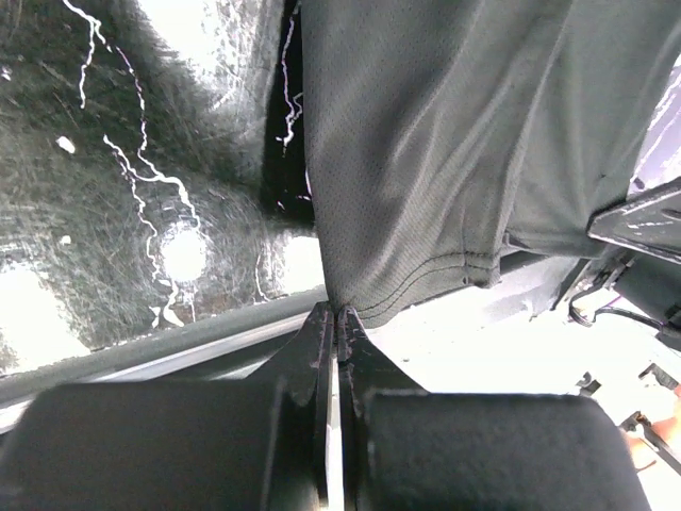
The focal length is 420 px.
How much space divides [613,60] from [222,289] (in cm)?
21.2

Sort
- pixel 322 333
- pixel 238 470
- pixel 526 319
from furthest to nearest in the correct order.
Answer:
pixel 526 319 → pixel 322 333 → pixel 238 470

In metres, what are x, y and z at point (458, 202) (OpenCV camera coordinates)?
(0.055, -0.027, 0.197)

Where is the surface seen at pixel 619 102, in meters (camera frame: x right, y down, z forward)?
(0.144, -0.082, 0.213)

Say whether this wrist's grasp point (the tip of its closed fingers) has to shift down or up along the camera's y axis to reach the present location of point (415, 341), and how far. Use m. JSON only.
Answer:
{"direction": "down", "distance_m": 0.038}

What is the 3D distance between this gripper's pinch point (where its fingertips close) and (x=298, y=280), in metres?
0.044

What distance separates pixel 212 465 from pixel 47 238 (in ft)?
0.386

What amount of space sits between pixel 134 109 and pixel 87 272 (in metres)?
0.056

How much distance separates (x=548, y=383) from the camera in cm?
64.8

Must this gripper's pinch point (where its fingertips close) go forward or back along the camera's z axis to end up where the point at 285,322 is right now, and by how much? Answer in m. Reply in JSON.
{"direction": "forward", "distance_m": 0.057}

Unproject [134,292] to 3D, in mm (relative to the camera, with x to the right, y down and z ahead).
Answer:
(-73, 12, 145)

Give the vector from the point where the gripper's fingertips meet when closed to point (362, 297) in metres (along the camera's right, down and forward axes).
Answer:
(0.010, -0.003, 0.023)

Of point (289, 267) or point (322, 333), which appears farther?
point (289, 267)

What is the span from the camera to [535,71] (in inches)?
6.78

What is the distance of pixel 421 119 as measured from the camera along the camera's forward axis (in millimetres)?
153

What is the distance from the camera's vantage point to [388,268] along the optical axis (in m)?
0.178

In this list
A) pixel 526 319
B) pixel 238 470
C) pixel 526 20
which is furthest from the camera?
pixel 526 319

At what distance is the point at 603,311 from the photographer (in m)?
0.426

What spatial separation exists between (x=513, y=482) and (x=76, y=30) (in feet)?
0.382

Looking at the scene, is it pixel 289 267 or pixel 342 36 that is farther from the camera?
pixel 289 267

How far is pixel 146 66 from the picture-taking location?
103 millimetres

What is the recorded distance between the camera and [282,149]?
139 mm

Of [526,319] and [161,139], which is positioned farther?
[526,319]

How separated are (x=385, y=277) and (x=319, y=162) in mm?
62

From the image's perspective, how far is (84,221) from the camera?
0.120 meters

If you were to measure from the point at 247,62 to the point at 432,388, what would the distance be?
331mm

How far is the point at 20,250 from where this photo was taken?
11.6 cm
